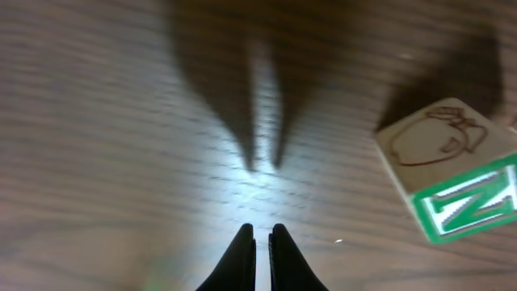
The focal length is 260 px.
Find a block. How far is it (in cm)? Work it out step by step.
Position in the image: (447, 152)
Edge pixels: (427, 107), (488, 229)
Size in pixels = √((488 - 427)² + (229 - 107)²) = 136 px
True size ≈ 4.1 cm
Distance = focal length × true size / size in pixels = 260 × 4.1 / 136 = 7.8 cm
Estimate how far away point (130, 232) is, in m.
0.126
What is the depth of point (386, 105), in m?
0.088
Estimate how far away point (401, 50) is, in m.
0.078
